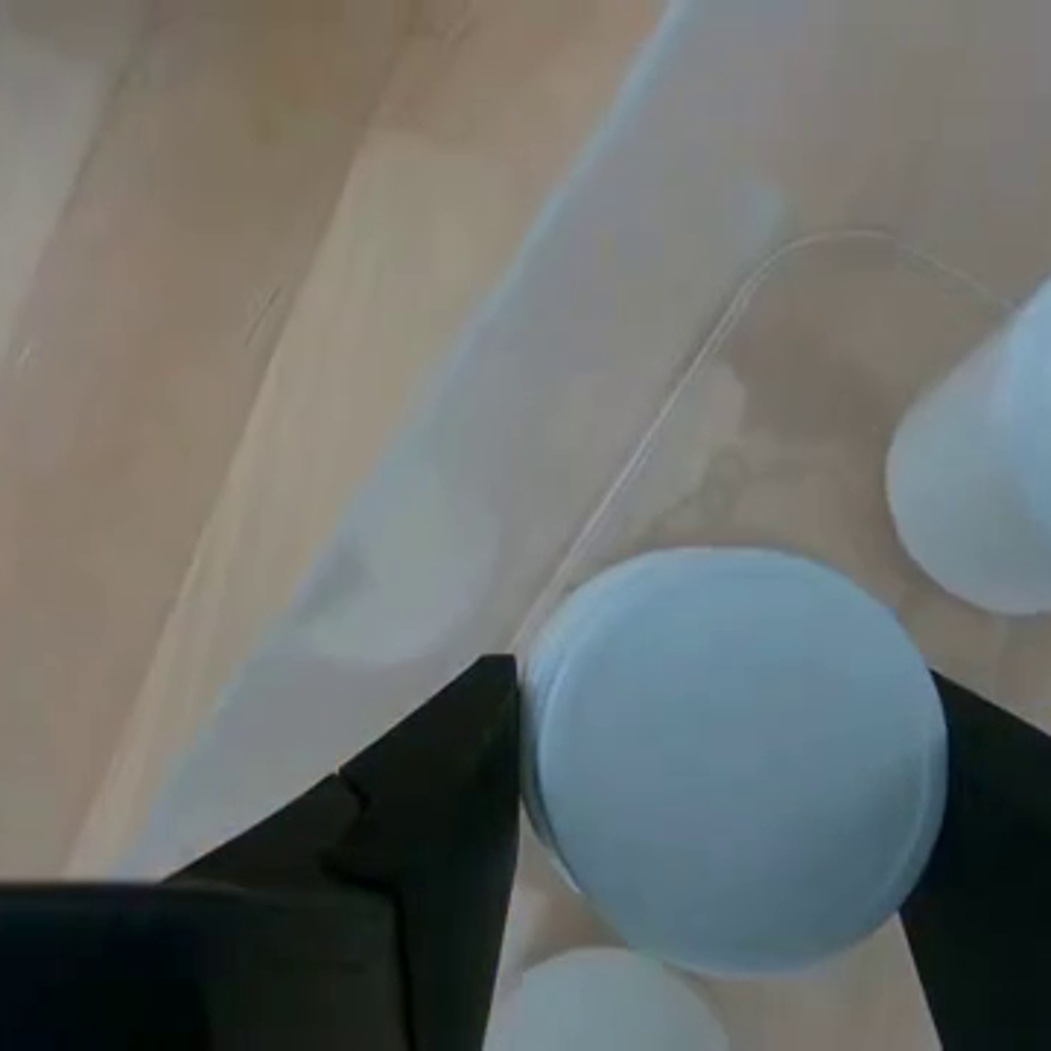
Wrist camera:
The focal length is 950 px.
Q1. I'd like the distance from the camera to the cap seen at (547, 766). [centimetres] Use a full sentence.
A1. From where the picture was taken, the cap seen at (547, 766) is about 8.3 centimetres away.

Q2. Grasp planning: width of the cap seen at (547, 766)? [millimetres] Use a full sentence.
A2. For the cap seen at (547, 766), the width is 37 millimetres.

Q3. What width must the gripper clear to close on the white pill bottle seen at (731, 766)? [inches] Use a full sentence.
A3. Edge to edge, the white pill bottle seen at (731, 766) spans 1.4 inches.

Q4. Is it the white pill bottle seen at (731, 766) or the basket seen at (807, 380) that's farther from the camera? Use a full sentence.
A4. In this photo, of the white pill bottle seen at (731, 766) and the basket seen at (807, 380), the more distant one is the basket.

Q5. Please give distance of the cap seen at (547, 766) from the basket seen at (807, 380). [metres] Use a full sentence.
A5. distance from the cap seen at (547, 766) to the basket seen at (807, 380) is roughly 0.097 metres

